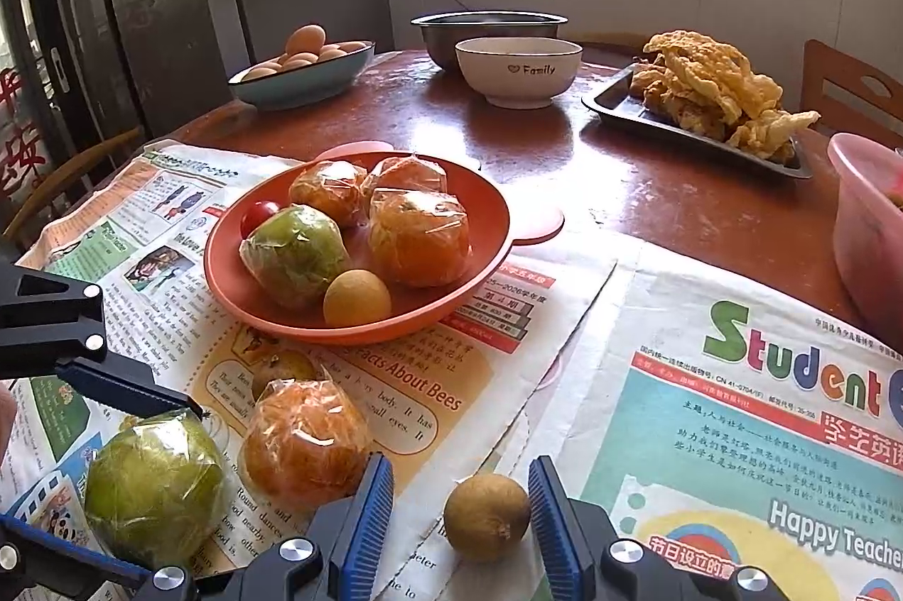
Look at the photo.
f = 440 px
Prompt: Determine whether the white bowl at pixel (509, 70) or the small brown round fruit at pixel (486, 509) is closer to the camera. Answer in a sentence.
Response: Of the small brown round fruit at pixel (486, 509) and the white bowl at pixel (509, 70), the one nearer the lens is the small brown round fruit.

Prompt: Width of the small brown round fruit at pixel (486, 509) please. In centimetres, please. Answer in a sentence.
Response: The width across the small brown round fruit at pixel (486, 509) works out to 2.2 cm.

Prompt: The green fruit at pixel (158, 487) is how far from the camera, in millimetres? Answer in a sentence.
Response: Relative to the camera, the green fruit at pixel (158, 487) sits at a depth of 97 mm.

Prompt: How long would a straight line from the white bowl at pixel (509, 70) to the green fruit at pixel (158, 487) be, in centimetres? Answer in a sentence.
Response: Taking depth into account, the white bowl at pixel (509, 70) and the green fruit at pixel (158, 487) are 35.6 cm apart.

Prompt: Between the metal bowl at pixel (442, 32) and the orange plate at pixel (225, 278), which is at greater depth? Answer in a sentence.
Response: Comparing the metal bowl at pixel (442, 32) with the orange plate at pixel (225, 278), the object at greater depth is the metal bowl.

